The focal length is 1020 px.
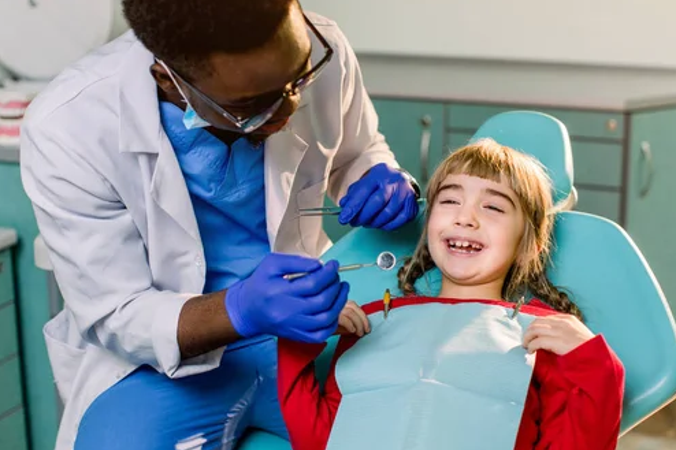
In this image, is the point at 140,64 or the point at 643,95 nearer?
the point at 140,64

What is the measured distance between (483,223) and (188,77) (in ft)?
1.68

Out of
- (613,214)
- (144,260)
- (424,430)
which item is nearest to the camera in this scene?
(424,430)

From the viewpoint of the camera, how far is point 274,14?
4.20ft

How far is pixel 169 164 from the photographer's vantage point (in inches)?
61.2

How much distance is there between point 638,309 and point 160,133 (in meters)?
0.76

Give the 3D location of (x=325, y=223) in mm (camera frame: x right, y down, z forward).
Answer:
(-39, -4, 3024)

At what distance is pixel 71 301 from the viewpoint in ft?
5.04

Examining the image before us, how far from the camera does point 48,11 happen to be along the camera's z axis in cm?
265

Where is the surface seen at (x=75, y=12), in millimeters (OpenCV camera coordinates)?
(-682, -552, 2647)

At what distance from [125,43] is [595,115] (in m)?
1.45

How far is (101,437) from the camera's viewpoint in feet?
4.96

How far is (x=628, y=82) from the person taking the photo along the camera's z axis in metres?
3.03

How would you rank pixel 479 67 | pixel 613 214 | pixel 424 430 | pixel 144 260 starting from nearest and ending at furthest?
1. pixel 424 430
2. pixel 144 260
3. pixel 613 214
4. pixel 479 67

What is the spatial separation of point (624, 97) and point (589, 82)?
24cm

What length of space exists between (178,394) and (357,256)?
15.1 inches

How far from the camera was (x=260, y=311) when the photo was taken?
1.35 meters

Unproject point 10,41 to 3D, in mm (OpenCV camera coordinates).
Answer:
(-864, -483, 2681)

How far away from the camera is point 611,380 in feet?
4.21

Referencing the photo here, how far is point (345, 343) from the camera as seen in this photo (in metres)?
1.54

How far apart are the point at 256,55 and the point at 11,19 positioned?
1.57 meters

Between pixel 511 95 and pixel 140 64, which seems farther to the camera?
pixel 511 95

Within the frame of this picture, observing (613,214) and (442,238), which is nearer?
(442,238)
